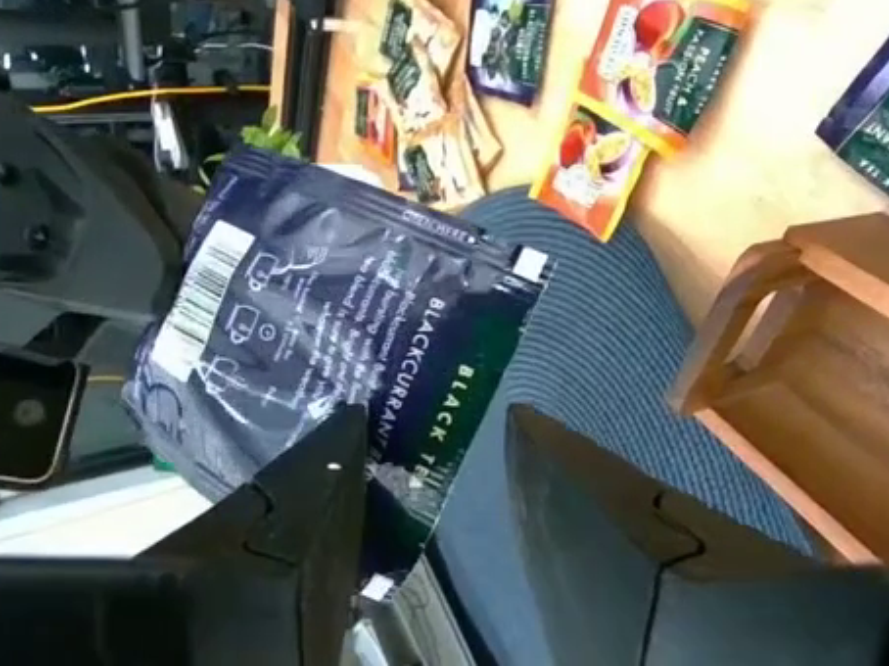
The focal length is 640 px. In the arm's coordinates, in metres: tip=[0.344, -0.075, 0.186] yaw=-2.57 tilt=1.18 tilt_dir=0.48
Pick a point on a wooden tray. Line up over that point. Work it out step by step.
Wooden tray: pixel (841, 380)
Where the gripper would land: (441, 430)
Error right in the image ~ -0.044 m (measured parallel to the ground, though from here the point appears right of the landing spot)
Error up in the image ~ -0.033 m (measured parallel to the ground, though from here the point appears above the landing spot)
Image right, in the arm's axes = (cos(yaw), sin(yaw)) = (cos(-2.57), sin(-2.57)) = (-0.841, -0.541)
Image up, in the arm's axes = (-sin(yaw), cos(yaw)) = (0.541, -0.841)
Move = error right * image right + error up * image up = -0.044 * (-0.841, -0.541) + (-0.033) * (0.541, -0.841) = (0.019, 0.052) m
New position = tip + move = (0.344, -0.075) + (0.019, 0.052) = (0.363, -0.023) m
Distance to move = sqrt(0.019**2 + 0.052**2) = 0.055 m
Lined up before the move (within 0.02 m)? 0.055 >= 0.02, so no
